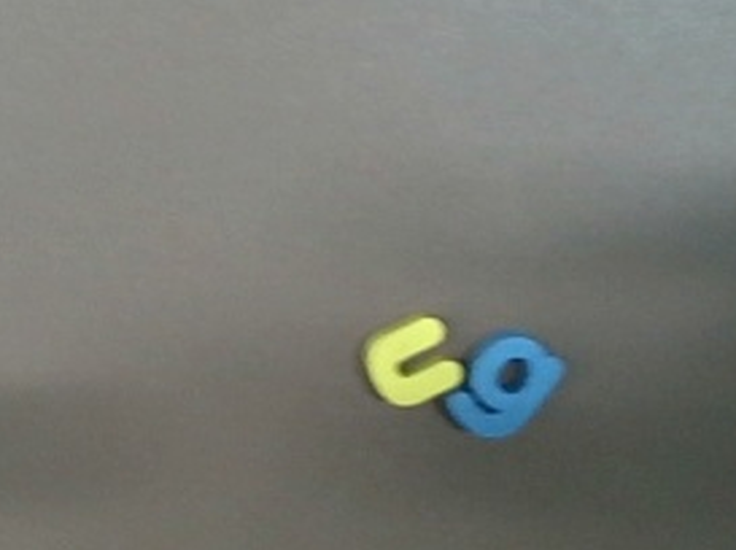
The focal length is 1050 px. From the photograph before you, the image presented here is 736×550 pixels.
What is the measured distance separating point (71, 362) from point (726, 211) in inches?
7.87

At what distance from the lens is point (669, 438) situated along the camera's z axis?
34.1 cm

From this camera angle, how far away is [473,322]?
1.051 ft

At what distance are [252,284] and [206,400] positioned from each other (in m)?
0.037

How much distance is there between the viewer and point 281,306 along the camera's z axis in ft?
1.008

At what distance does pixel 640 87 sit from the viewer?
1.038 feet

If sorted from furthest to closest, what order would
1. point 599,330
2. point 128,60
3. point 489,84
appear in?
point 599,330, point 489,84, point 128,60

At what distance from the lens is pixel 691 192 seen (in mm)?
326

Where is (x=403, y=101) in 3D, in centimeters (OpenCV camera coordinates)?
(0.9, -5.0, 30.2)

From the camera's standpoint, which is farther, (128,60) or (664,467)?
(664,467)

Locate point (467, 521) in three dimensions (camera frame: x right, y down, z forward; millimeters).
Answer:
(29, 75, 333)

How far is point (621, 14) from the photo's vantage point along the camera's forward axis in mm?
311

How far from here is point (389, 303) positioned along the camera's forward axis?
0.314m

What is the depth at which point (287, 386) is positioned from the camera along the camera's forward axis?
0.313 metres

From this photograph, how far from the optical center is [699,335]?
0.336 metres

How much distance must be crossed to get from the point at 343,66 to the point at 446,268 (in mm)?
67

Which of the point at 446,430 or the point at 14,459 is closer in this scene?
the point at 14,459

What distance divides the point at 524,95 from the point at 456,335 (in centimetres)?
7.3

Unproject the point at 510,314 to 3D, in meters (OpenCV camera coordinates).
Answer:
(0.041, 0.011, 0.322)

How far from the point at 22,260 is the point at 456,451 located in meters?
0.142

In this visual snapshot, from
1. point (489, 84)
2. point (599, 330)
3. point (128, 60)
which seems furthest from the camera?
point (599, 330)

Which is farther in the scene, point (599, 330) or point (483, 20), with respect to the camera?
point (599, 330)

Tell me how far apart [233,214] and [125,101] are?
0.146 feet
